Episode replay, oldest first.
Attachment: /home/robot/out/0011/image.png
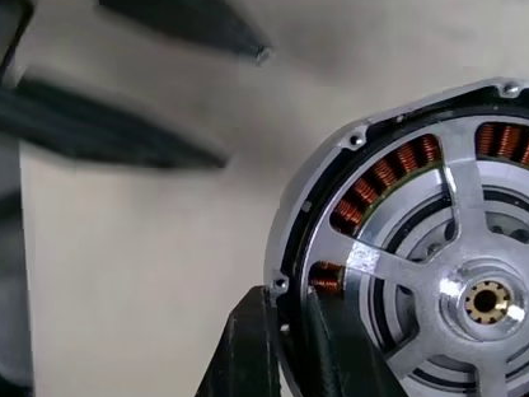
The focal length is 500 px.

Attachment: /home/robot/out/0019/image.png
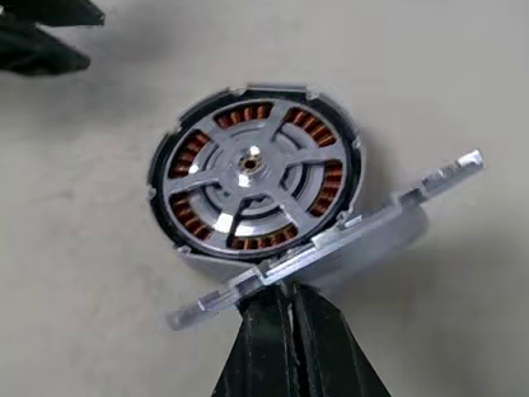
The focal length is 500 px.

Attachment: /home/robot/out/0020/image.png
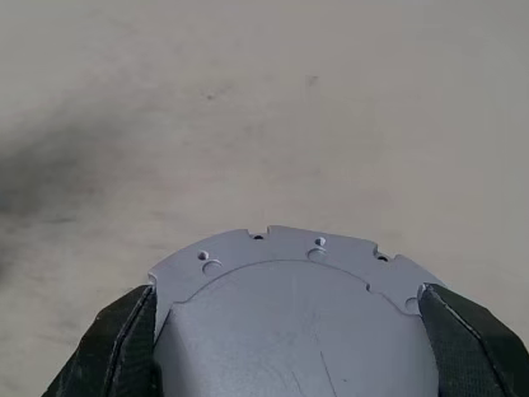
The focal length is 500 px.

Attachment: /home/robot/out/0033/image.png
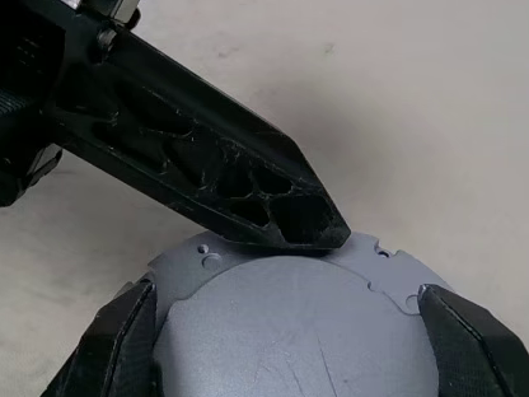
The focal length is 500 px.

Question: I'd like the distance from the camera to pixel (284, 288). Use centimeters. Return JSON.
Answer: {"estimate_cm": 10.4}

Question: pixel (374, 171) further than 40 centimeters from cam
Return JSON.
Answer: {"estimate": false}

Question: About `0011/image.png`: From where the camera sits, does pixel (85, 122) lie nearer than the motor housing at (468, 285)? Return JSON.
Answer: {"estimate": false}

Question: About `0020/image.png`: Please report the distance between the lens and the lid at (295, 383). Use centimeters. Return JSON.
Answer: {"estimate_cm": 8.9}

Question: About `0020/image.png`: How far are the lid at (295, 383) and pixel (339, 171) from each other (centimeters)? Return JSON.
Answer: {"estimate_cm": 11.5}

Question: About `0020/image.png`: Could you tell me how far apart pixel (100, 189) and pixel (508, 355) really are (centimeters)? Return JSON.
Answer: {"estimate_cm": 15.6}

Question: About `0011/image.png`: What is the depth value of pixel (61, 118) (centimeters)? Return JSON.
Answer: {"estimate_cm": 11.7}

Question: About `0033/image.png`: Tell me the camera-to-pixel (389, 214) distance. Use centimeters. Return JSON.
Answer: {"estimate_cm": 16.2}

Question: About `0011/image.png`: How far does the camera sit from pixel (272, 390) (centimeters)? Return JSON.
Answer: {"estimate_cm": 6.7}

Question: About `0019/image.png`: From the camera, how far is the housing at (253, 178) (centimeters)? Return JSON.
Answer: {"estimate_cm": 19.3}

